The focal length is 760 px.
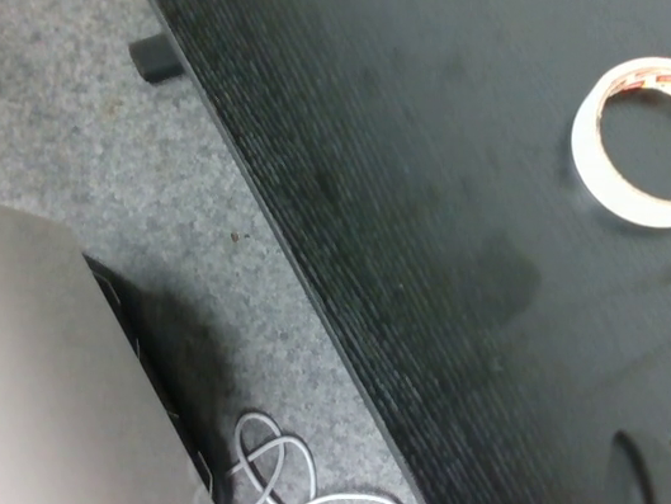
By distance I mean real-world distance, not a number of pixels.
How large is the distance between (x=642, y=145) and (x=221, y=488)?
0.762 meters

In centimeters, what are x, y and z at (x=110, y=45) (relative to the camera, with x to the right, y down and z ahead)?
(-34.6, -31.9, 121.0)

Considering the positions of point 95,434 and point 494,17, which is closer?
point 494,17

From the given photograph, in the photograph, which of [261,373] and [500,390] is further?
[261,373]

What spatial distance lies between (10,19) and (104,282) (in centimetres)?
47.1

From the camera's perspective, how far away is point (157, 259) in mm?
1121

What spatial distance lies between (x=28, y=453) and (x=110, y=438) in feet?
0.513

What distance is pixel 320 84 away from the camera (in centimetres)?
43.3

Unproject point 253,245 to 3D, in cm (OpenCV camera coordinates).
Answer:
(-12.1, -0.9, 112.5)

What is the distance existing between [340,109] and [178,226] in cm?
74.3

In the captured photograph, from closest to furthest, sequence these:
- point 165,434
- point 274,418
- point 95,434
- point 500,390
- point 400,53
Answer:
1. point 500,390
2. point 400,53
3. point 95,434
4. point 165,434
5. point 274,418

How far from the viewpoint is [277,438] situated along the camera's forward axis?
1044 mm

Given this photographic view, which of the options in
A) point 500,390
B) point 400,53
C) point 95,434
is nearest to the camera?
point 500,390

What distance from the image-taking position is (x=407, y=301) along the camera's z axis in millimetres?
402

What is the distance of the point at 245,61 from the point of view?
431mm

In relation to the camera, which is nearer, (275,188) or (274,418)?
(275,188)

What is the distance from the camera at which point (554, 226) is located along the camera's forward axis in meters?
0.426

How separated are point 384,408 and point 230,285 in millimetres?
748

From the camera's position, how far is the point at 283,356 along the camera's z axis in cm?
107.8

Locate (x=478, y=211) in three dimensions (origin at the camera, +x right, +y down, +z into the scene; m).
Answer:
(0.079, -0.023, 0.423)

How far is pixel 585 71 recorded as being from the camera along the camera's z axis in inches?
18.08

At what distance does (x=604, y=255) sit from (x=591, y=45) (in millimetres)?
133

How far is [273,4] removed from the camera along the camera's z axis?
1.461 ft
